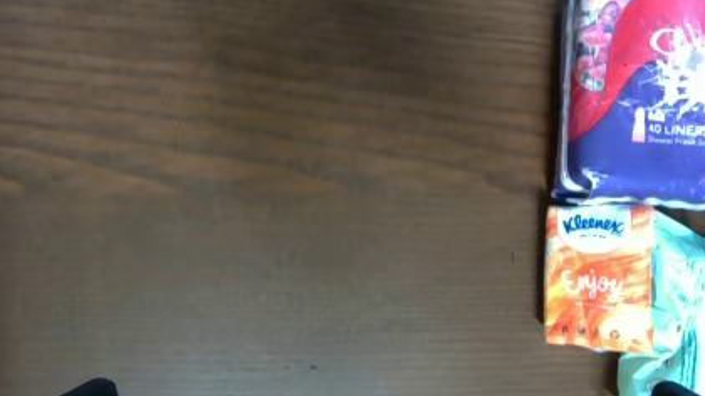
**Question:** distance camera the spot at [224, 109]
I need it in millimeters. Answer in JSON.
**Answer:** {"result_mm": 298}

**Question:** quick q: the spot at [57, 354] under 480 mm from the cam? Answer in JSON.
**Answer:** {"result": true}

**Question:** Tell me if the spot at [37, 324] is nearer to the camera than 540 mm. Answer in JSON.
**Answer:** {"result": true}

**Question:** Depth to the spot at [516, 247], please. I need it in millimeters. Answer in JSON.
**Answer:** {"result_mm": 305}

